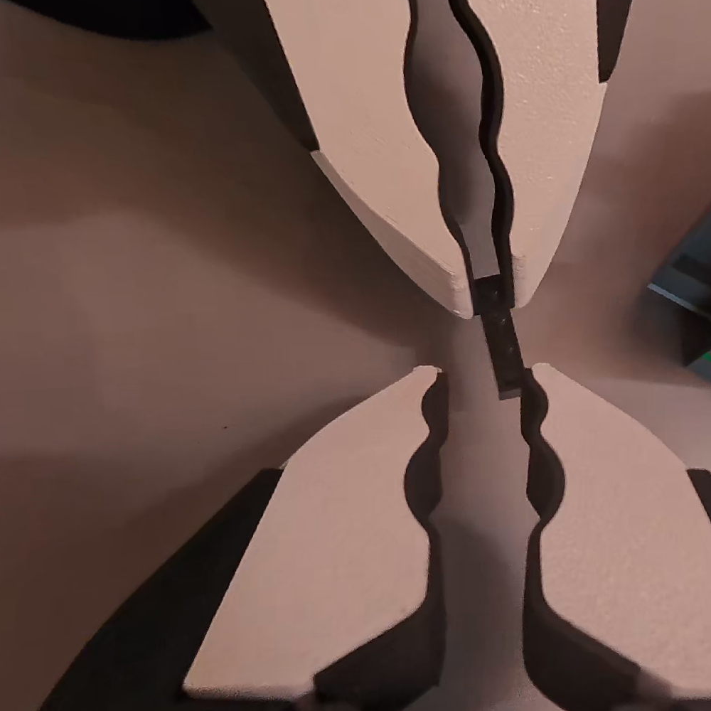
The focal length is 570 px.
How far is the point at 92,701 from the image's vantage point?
66mm

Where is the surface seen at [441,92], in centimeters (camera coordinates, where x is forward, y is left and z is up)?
(21.2, -3.4, 9.2)

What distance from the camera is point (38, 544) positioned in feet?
0.601

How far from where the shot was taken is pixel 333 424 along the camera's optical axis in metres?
0.109

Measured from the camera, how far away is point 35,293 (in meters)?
0.207

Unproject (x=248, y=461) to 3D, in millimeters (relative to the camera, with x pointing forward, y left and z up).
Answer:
(182, 29, -34)

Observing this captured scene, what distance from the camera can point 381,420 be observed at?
0.108m

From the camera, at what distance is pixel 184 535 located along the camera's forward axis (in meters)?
0.178

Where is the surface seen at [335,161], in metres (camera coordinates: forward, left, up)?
(0.132, 0.002, 0.040)

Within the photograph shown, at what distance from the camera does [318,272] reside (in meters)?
0.197

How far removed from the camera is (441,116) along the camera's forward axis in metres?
0.209

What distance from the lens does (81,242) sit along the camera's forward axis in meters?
0.211
